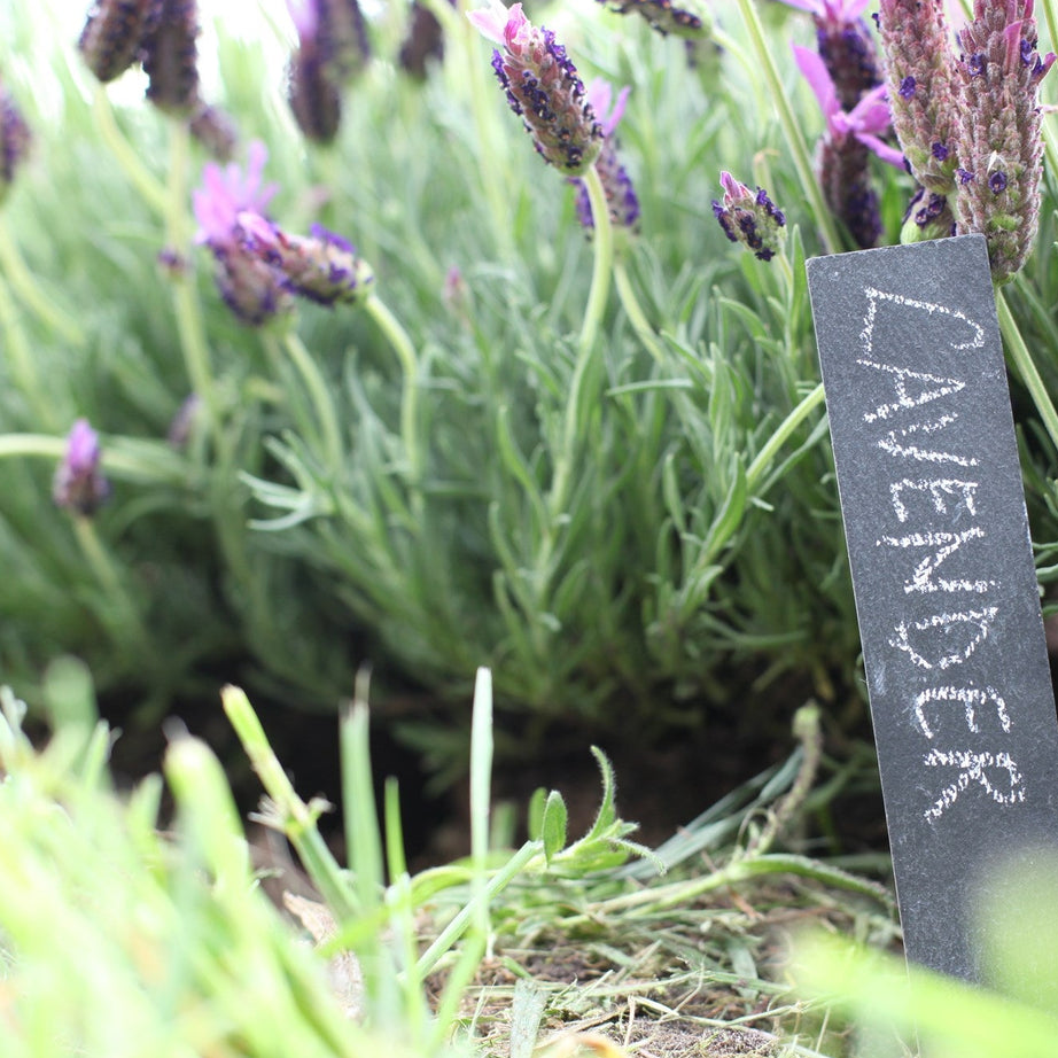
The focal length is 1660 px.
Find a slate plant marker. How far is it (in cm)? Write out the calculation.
Position in the image: (954, 621)
Edges: (894, 249), (1013, 993)
Span in the image = sqrt((1013 - 894)^2 + (993 - 249)^2) = 753 px
True span ≈ 10.5 cm
Depth = focal length * true span / span in the image = 1660 * 10.5 / 753 = 23.1 cm
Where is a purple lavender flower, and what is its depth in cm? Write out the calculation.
Position in the image: (850, 152)
Edges: (813, 52), (870, 246)
Span in the image = sqrt((870 - 813)^2 + (246 - 52)^2) = 202 px
True span ≈ 3.1 cm
Depth = focal length * true span / span in the image = 1660 * 3.1 / 202 = 25.5 cm
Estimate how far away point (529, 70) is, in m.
0.232
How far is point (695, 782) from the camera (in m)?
0.339
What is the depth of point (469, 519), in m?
0.338
